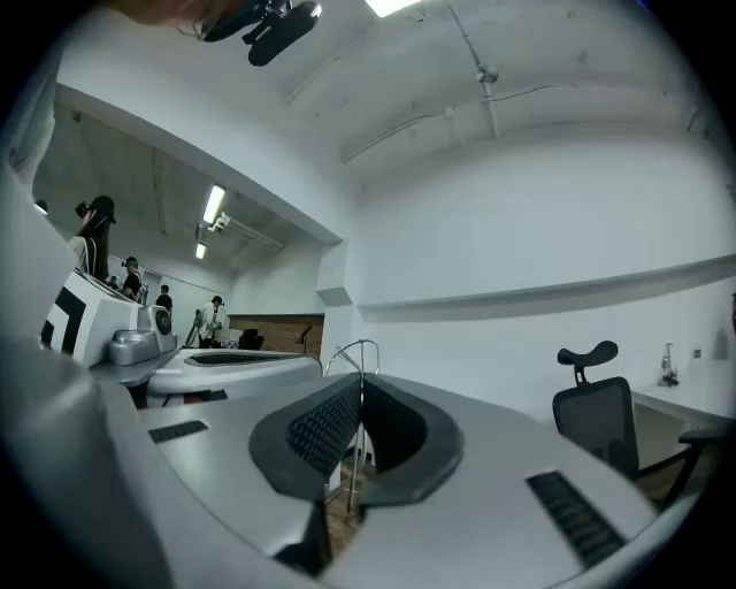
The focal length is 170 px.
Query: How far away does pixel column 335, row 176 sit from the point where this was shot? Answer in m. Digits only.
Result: 1.35
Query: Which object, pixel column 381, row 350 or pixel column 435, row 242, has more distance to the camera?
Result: pixel column 381, row 350
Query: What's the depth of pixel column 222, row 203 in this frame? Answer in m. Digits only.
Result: 1.73
